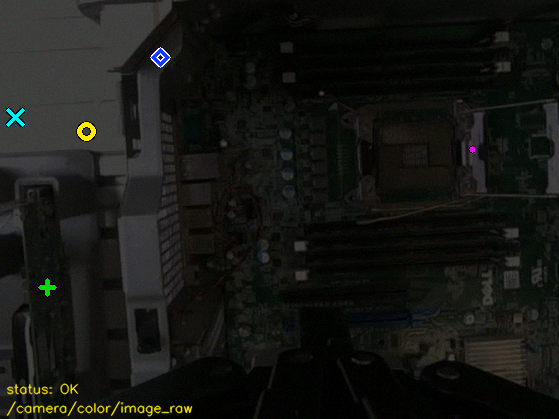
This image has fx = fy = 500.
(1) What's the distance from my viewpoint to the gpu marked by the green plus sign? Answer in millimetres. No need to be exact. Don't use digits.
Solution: Three hundred twenty-five millimetres
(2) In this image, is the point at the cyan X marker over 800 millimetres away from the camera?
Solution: Nope
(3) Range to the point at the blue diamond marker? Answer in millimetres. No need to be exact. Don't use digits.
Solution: Two hundred eighteen millimetres
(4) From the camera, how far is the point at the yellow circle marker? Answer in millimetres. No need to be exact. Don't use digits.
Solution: Three hundred seventy-seven millimetres
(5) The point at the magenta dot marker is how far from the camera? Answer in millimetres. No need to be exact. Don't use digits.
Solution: Three hundred forty-six millimetres
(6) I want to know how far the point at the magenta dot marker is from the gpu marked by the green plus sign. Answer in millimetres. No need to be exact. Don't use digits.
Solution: Three hundred millimetres
